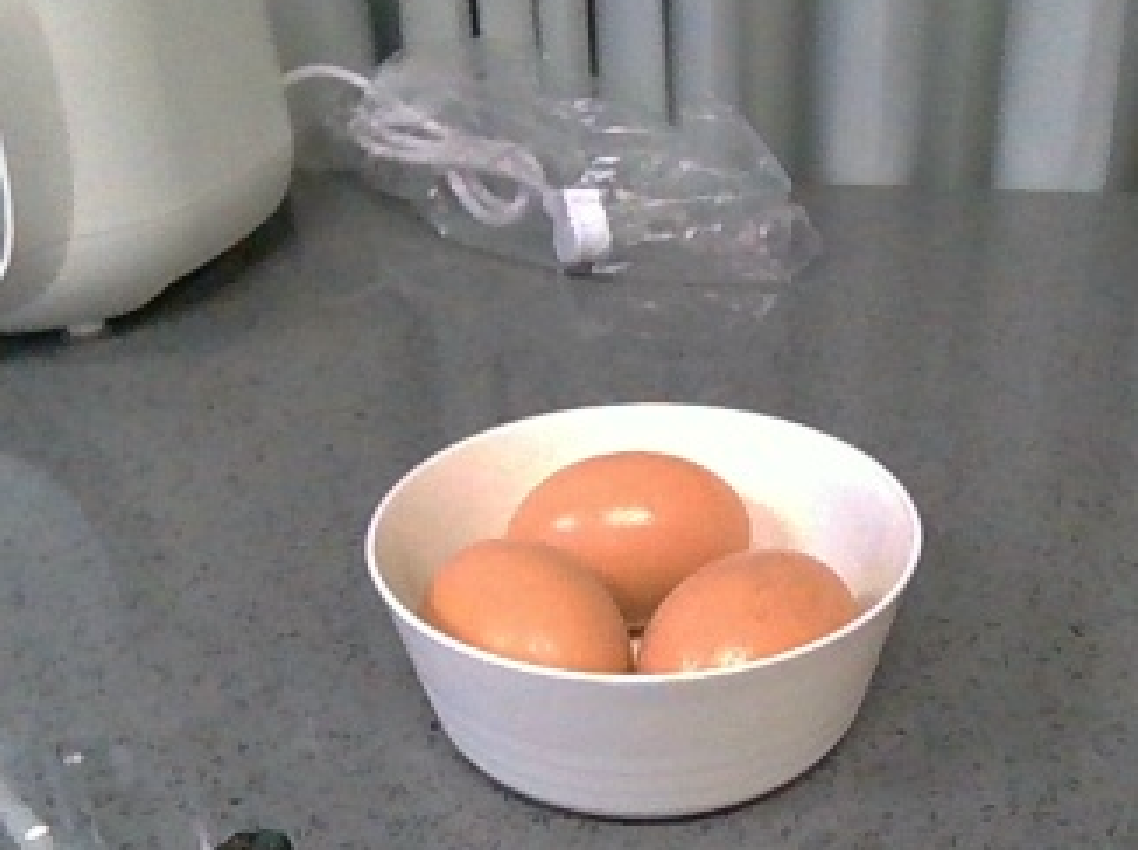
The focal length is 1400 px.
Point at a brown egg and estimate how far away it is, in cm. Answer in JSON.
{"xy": [751, 603], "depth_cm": 28.2}
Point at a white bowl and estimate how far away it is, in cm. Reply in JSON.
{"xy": [691, 743], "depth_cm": 27.0}
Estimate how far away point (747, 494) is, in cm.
35.1
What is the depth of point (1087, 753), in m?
0.313
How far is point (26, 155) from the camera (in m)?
0.455
